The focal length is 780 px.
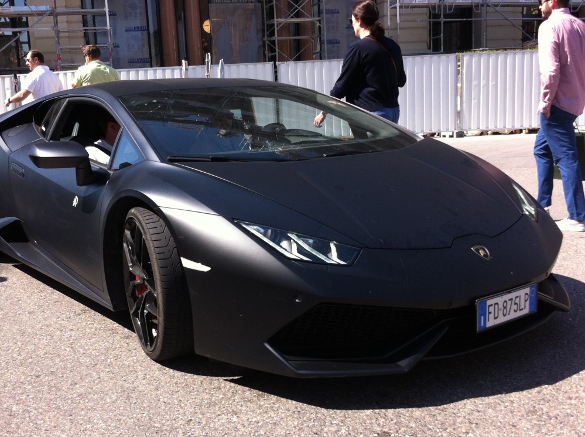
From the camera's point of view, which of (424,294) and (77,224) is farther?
(77,224)

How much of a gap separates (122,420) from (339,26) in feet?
71.1

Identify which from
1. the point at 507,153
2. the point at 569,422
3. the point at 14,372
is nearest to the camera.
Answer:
the point at 569,422

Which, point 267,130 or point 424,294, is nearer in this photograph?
point 424,294

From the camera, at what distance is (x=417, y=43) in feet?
77.1

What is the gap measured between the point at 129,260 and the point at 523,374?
5.54ft

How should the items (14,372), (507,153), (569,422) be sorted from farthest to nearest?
(507,153) → (14,372) → (569,422)

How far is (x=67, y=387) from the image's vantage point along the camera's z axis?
3.13 metres

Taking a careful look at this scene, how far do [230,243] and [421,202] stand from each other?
819 millimetres

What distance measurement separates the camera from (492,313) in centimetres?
291

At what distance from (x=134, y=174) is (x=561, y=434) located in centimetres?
199

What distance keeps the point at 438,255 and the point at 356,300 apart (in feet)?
1.24

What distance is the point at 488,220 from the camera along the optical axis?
316cm

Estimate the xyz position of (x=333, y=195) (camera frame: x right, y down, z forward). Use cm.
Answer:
(16, -9, 310)

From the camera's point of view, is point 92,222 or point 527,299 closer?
point 527,299

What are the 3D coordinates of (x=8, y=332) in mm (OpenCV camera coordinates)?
(-1421, 569, 3876)

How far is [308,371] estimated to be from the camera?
272 cm

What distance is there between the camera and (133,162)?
349 cm

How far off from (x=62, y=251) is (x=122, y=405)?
4.24 feet

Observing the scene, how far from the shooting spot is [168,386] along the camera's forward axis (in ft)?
10.1

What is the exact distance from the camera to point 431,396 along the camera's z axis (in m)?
2.88

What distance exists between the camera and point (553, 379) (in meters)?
2.98

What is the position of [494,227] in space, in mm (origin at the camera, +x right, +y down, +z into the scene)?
(803, 37, 3133)
